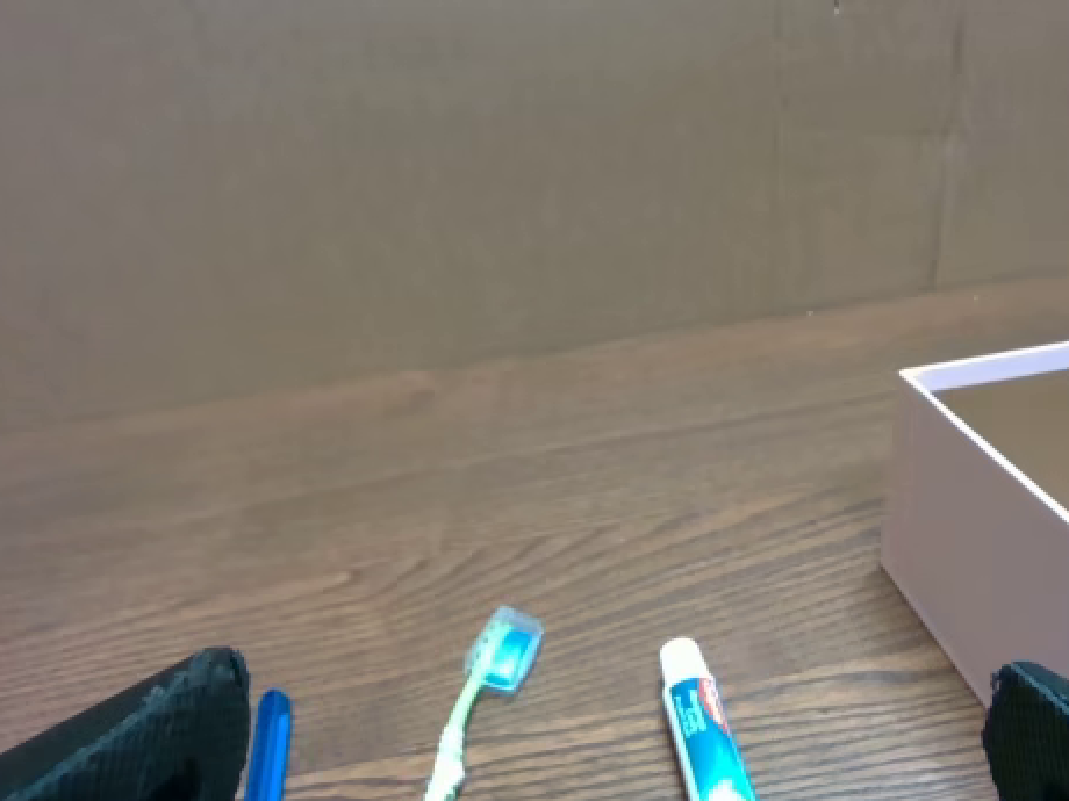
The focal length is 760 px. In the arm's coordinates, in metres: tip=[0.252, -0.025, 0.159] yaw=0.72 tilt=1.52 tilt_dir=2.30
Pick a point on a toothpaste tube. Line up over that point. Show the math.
Toothpaste tube: at (721, 792)
Going straight down, the gripper lands: below the image
Gap right in the image ≈ 0.021 m
Gap up in the image ≈ 0.087 m
Image right, in the arm's axes = (cos(yaw), sin(yaw)) = (cos(0.72), sin(0.72)) = (0.752, 0.659)
Image up, in the arm's axes = (-sin(yaw), cos(yaw)) = (-0.659, 0.752)
Move = gap right × image right + gap up × image up = 0.021 × (0.752, 0.659) + 0.087 × (-0.659, 0.752) = (-0.042, 0.079) m
Target = tip + move = (0.252, -0.025) + (-0.042, 0.079) = (0.210, 0.054) m
Length of the move = √((-0.042)² + 0.079²) = 0.089 m
Already lined up (within 0.02 m)? 0.089 ≥ 0.02, so no
